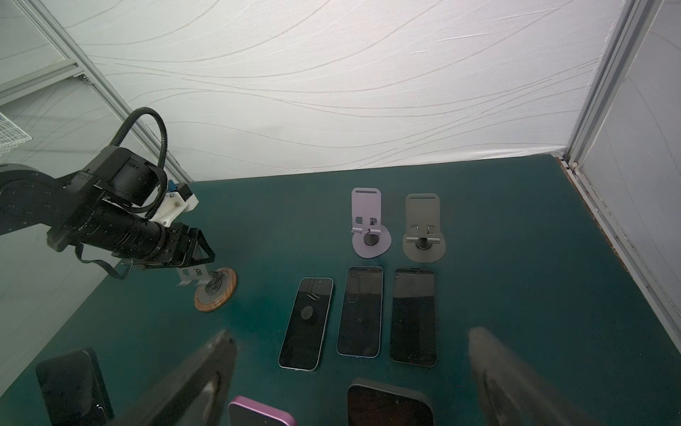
the spot at pixel (497, 379) observed depth: 0.077 meters
camera range to the spot at pixel (341, 329): 0.406 meters
farther-by the spot at pixel (344, 361) vs the spot at pixel (469, 389): 0.054 meters
proximity winner the spot at pixel (118, 20) vs the spot at pixel (237, 167): The spot at pixel (118, 20)
